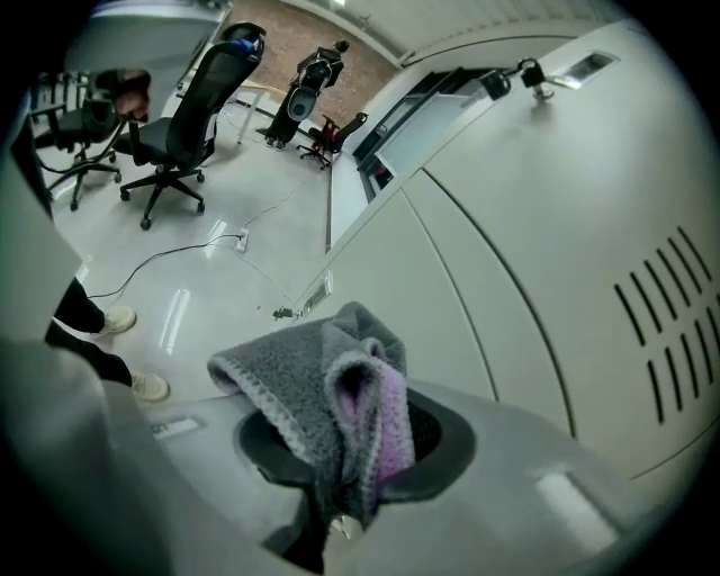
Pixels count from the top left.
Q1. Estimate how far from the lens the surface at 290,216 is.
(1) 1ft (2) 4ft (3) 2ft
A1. (2)

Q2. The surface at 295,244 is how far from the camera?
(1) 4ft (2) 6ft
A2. (1)

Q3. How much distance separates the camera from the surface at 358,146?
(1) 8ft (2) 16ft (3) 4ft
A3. (1)

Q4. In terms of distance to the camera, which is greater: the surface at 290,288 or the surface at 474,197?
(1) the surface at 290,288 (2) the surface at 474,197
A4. (1)

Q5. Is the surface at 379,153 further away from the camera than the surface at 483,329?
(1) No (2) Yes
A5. (2)

